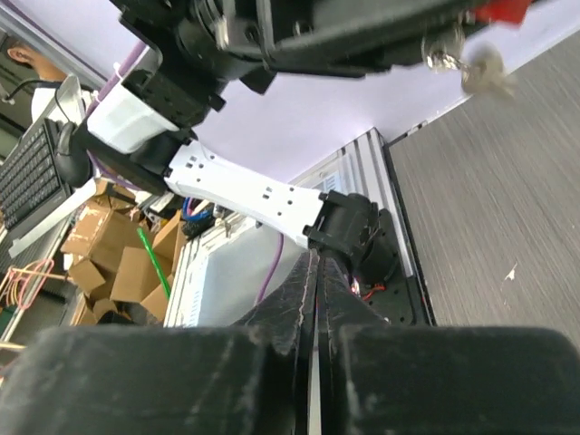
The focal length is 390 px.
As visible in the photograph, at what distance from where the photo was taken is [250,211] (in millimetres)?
476

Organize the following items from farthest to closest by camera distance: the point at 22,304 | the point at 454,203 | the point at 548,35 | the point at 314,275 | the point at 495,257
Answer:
the point at 22,304, the point at 548,35, the point at 454,203, the point at 495,257, the point at 314,275

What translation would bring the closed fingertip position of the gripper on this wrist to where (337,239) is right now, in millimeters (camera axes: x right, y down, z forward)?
(45, 8, 297)

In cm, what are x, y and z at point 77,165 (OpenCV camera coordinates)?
(-32.2, -7.9, 62.5)

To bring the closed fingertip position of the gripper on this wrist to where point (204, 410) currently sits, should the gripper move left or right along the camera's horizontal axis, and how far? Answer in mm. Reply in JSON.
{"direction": "left", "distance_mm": 17}

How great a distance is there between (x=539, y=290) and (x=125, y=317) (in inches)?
109.67

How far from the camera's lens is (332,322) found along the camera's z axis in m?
0.08

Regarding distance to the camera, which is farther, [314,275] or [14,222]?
[14,222]

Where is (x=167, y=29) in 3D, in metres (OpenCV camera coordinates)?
(-0.073, -0.112, 0.240)

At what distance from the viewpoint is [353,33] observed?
0.373ft

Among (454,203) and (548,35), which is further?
(548,35)

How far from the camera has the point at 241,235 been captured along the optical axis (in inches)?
34.59

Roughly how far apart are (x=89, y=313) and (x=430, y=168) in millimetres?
2791

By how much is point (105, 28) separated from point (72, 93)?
0.380 feet

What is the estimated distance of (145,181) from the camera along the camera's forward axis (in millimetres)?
492

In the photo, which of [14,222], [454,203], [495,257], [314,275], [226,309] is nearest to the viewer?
[314,275]

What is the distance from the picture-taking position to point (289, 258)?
717mm

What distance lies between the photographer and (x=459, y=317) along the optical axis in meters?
0.43

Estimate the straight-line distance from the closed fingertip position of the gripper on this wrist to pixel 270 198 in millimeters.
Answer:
327

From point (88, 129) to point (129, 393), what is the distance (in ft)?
1.58

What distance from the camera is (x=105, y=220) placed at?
113.31 inches

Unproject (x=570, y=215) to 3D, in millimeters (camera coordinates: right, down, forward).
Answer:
(311, -2, 405)

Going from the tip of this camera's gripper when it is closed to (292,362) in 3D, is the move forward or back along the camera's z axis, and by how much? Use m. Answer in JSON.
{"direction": "back", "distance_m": 0.103}

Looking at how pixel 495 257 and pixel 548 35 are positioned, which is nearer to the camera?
pixel 495 257

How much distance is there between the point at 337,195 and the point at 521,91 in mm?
334

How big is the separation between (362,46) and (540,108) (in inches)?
20.21

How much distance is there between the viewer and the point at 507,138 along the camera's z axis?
0.52 metres
